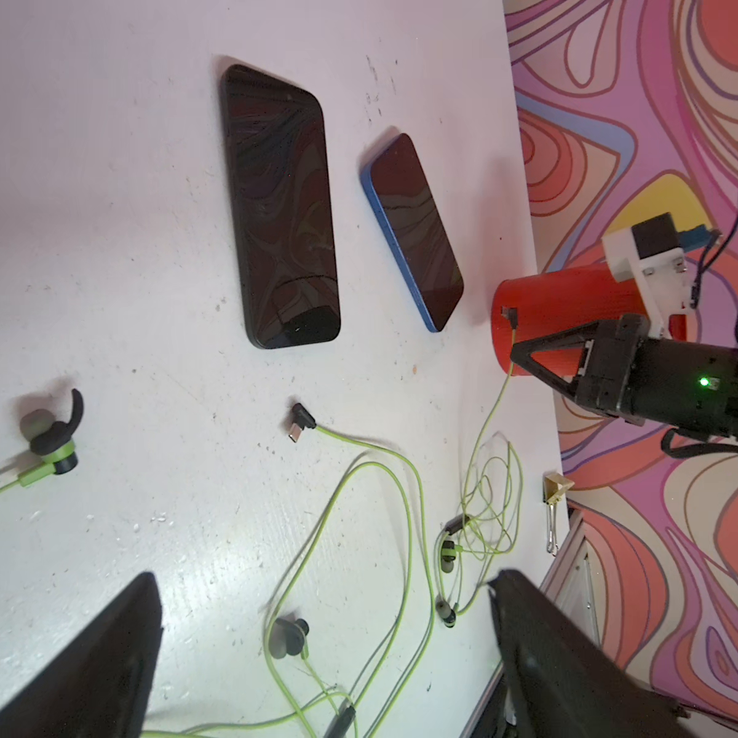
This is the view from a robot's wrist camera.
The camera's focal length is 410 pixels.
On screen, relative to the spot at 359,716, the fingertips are higher.
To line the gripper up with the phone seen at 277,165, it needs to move 29 mm left.
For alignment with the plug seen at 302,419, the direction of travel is left.
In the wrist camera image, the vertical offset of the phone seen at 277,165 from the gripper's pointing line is 76 mm up.
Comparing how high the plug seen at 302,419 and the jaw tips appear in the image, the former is higher.
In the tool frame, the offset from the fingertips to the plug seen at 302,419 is 15 mm left, 56 mm down and 151 mm forward.
